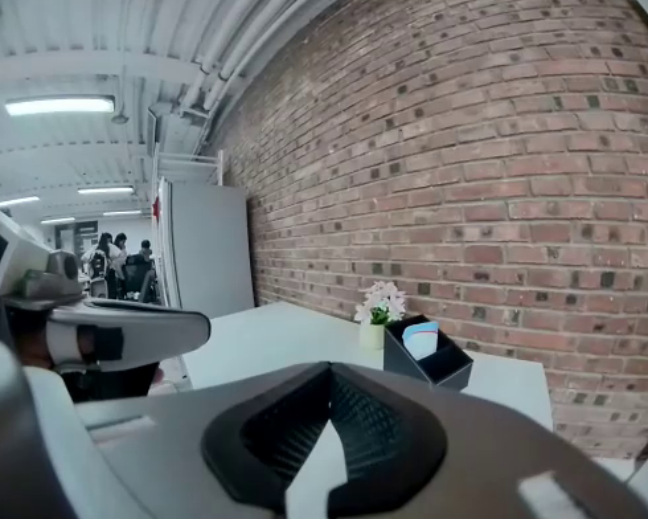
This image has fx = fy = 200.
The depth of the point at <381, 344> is 22 in.
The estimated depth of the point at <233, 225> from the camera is 48 in.
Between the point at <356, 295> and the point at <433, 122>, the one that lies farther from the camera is the point at <356, 295>.
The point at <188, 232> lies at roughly 40 in from the camera.
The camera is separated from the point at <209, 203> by 44 in.
